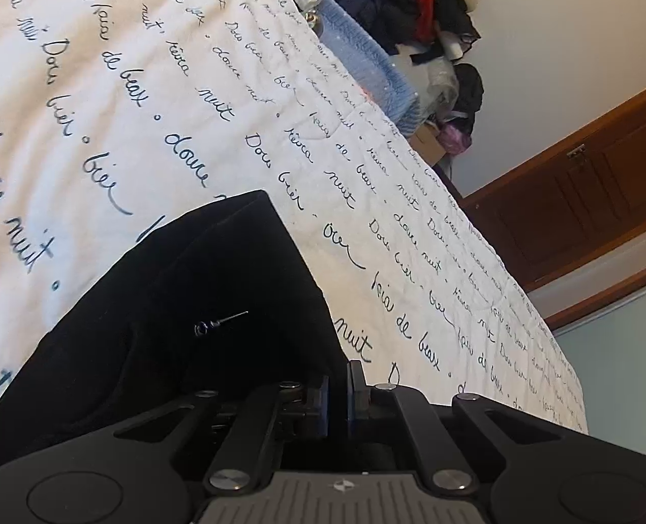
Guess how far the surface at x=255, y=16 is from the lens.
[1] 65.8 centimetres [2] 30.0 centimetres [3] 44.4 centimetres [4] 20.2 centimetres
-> 3
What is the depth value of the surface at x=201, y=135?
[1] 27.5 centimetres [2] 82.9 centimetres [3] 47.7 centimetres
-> 1
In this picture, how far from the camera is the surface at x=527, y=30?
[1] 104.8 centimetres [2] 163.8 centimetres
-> 2
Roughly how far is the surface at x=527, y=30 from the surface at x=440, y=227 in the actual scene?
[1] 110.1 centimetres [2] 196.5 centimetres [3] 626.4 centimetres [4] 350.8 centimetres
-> 2
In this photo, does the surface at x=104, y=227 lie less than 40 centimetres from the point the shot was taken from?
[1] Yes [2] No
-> 1
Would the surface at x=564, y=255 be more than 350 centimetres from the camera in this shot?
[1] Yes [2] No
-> 2
